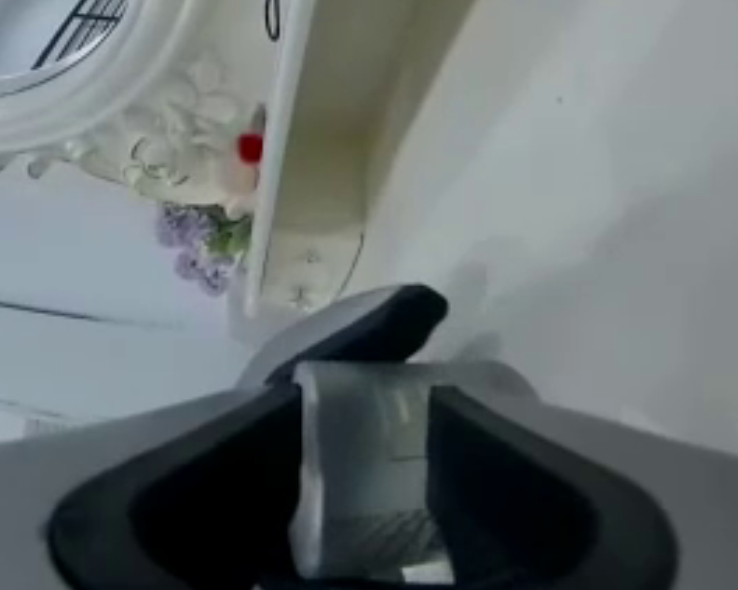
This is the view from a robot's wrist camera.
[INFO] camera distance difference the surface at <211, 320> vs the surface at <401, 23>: 29.9 inches
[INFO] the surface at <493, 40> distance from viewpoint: 6.2 inches
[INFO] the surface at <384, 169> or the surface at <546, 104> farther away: The surface at <384, 169>
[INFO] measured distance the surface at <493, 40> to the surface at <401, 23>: 4.4 inches
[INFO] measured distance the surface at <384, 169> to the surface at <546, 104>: 6.9 inches
